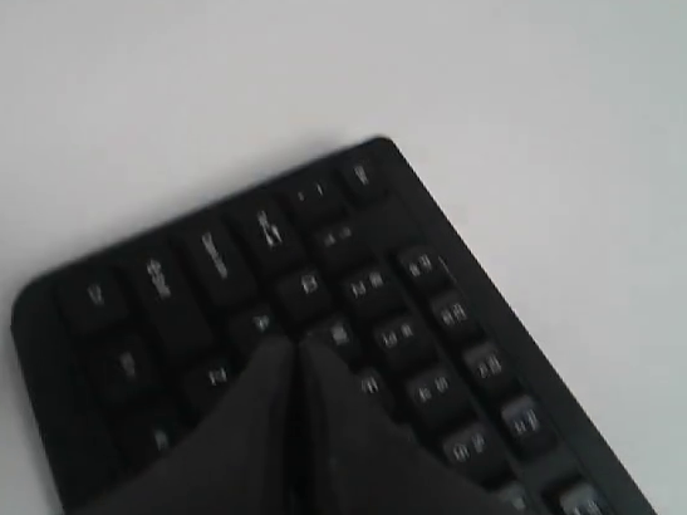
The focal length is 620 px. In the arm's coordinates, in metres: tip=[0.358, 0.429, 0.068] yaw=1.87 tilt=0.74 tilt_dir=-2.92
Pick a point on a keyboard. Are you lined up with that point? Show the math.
Keyboard: at (425, 327)
Spot straight below the gripper: (267, 442)
Error right in the picture ~ 0.047 m
Error up in the picture ~ 0.034 m
Picture right, in the arm's axes = (cos(yaw), sin(yaw)) = (cos(1.87), sin(1.87)) = (-0.295, 0.956)
Picture up, in the arm's axes = (-sin(yaw), cos(yaw)) = (-0.956, -0.295)
Move = error right * picture right + error up * picture up = 0.047 * (-0.295, 0.956) + 0.034 * (-0.956, -0.295) = (-0.046, 0.035) m
Target = tip + move = (0.358, 0.429) + (-0.046, 0.035) = (0.312, 0.464) m
Length of the move = sqrt((-0.046)**2 + 0.035**2) = 0.058 m
Lined up (within 0.02 m)? 0.058 >= 0.02, so no
